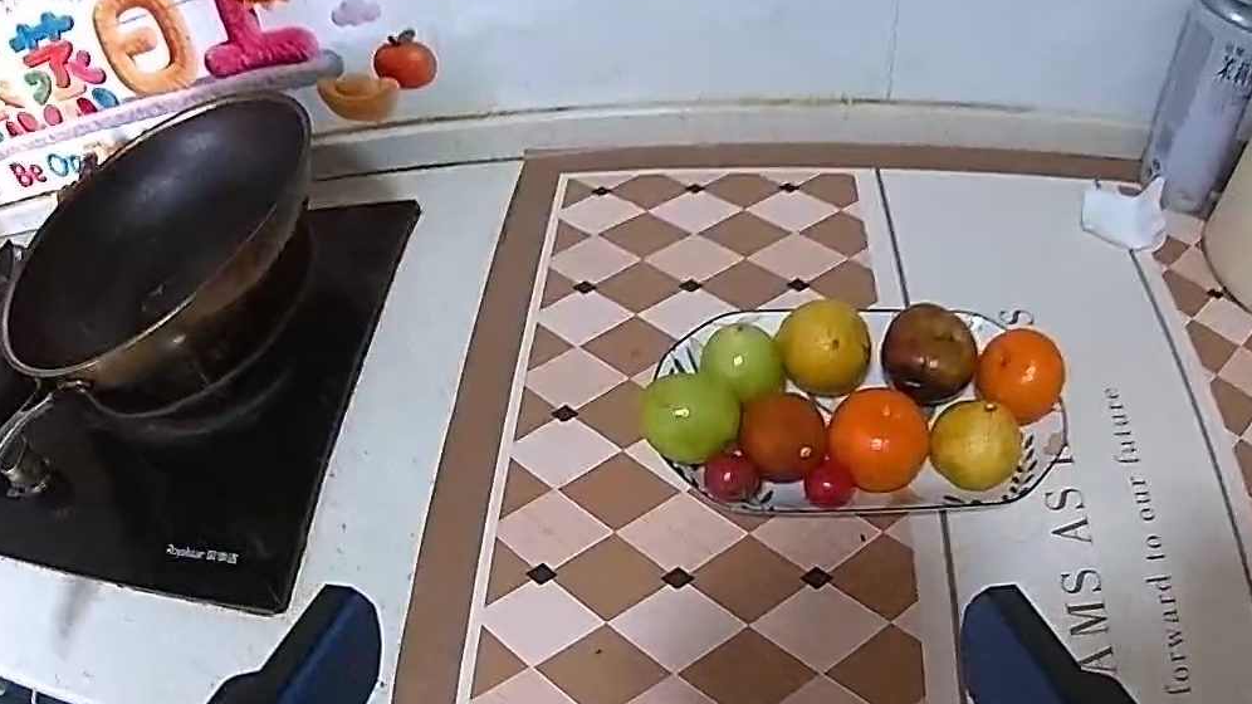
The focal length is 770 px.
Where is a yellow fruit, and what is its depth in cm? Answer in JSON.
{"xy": [822, 342], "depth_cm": 47.6}
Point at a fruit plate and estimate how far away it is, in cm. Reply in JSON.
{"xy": [927, 490], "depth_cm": 46.0}
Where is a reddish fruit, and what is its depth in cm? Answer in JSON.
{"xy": [830, 484], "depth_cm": 43.5}
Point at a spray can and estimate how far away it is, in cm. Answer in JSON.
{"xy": [1227, 30], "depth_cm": 47.2}
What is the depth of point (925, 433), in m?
0.449
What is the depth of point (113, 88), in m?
0.641
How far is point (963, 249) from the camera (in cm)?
60.7
